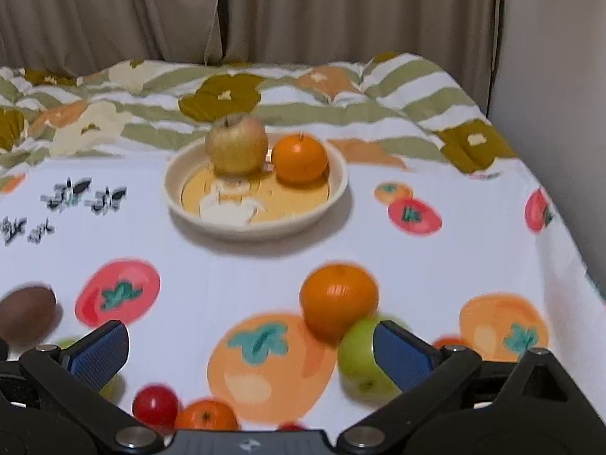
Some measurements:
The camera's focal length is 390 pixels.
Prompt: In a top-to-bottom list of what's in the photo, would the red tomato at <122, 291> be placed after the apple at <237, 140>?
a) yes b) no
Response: a

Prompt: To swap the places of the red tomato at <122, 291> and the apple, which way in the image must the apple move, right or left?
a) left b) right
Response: a

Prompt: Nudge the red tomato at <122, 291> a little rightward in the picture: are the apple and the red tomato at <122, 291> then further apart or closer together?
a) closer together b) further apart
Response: a

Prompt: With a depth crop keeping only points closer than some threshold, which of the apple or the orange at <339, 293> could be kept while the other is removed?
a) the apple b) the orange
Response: b

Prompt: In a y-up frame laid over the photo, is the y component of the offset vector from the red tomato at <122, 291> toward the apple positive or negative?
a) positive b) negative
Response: a

